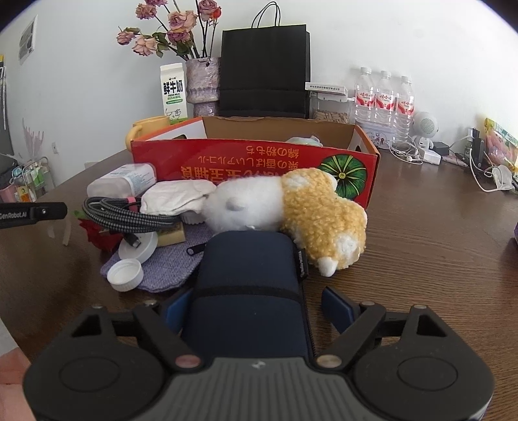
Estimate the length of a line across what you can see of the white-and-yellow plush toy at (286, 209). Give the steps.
Actual size ~ 12.6 cm
Opposite edges: (219, 183), (366, 240)
Apparent size = sqrt((366 - 219)**2 + (240 - 183)**2) = 158 px
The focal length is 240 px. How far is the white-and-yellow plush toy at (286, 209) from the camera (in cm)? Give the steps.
Distance from the camera = focal length * actual size / apparent size = 240 * 12.6 / 158 = 19.1 cm
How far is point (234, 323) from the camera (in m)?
0.103
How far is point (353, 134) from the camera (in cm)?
40.7
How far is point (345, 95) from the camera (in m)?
0.496
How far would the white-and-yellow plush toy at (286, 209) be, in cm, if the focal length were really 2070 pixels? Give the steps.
Distance from the camera = focal length * actual size / apparent size = 2070 * 12.6 / 158 = 165.1 cm
